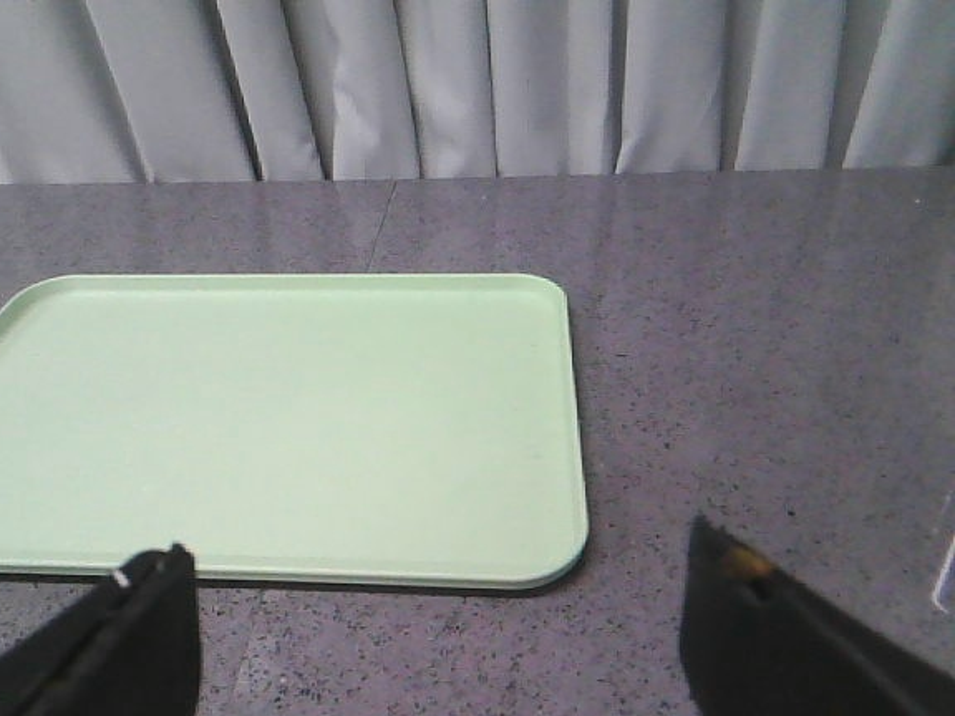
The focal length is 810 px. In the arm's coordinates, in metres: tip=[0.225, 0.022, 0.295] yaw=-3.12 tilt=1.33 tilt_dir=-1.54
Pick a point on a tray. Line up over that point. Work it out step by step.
Tray: pixel (337, 430)
Going straight down, the gripper lands: below the image
Gap right in the image: about -0.063 m
Gap up in the image: about 0.267 m
Image right, in the arm's axes = (cos(yaw), sin(yaw)) = (cos(-3.12), sin(-3.12)) = (-1.000, -0.022)
Image up, in the arm's axes = (-sin(yaw), cos(yaw)) = (0.022, -1.000)
Move = gap right * image right + gap up * image up = -0.063 * (-1.000, -0.022) + 0.267 * (0.022, -1.000) = (0.069, -0.266) m
Goal = tip + move = (0.225, 0.022) + (0.069, -0.266) = (0.294, -0.244) m
Length of the move = sqrt(0.069^2 + (-0.266)^2) = 0.275 m
Already lined up (within 0.02 m)? 0.275 >= 0.02, so no
